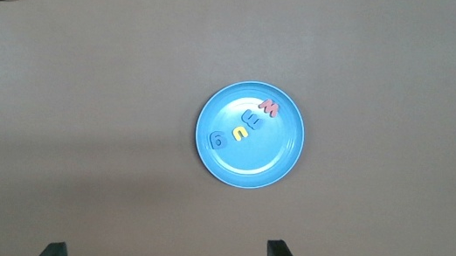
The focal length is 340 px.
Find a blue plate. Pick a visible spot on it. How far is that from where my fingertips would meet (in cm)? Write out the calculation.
Where the fingertips would meet: at (168, 245), depth ≈ 16.4 cm
Blue plate: at (250, 125), depth ≈ 62.9 cm
Forward = object depth − fingertip depth = 62.9 − 16.4 = 46.5 cm
Right of the fingertips ≈ 12.1 cm
Down from the fingertips ≈ -5.5 cm
Distance = √(forward² + right² + down²) = √(46.5² + 12.1² + (-5.5)²) = 48.4 cm
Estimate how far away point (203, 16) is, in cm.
62.1
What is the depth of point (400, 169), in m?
0.64
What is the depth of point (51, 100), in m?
0.64
